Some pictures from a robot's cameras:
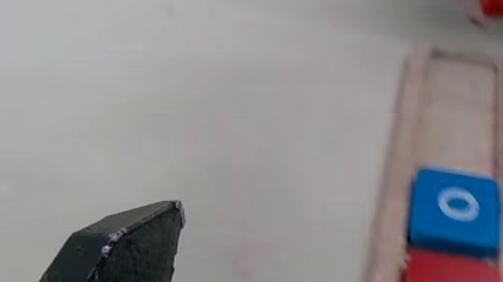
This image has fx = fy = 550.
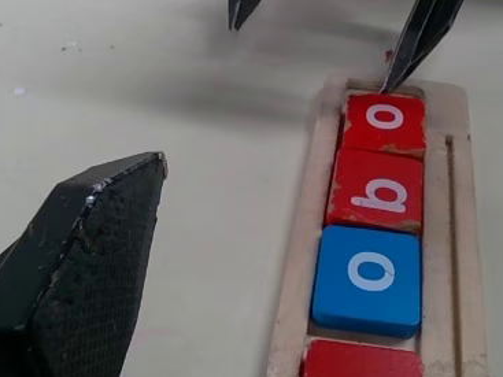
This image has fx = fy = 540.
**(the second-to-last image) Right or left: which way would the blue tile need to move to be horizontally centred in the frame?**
Left.

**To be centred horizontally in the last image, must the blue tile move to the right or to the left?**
Left.

